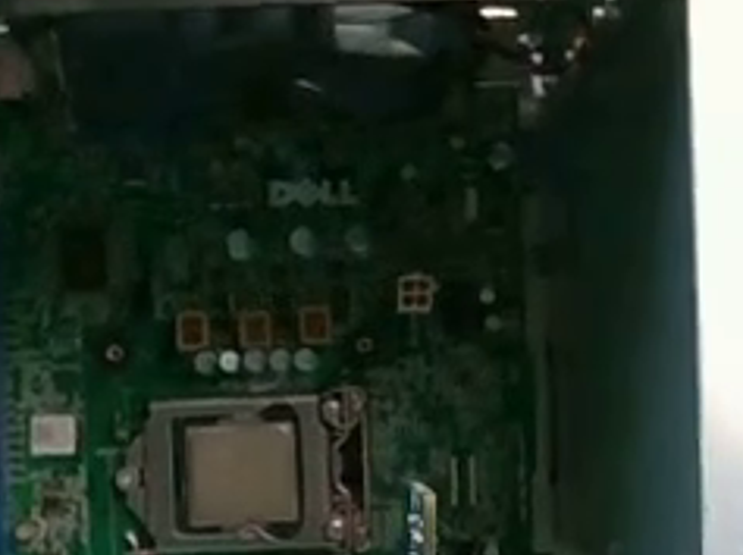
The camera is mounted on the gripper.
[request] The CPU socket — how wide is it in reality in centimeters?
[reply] 5 centimetres
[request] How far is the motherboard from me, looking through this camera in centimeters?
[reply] 38 centimetres
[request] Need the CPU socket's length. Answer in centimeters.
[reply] 7 centimetres
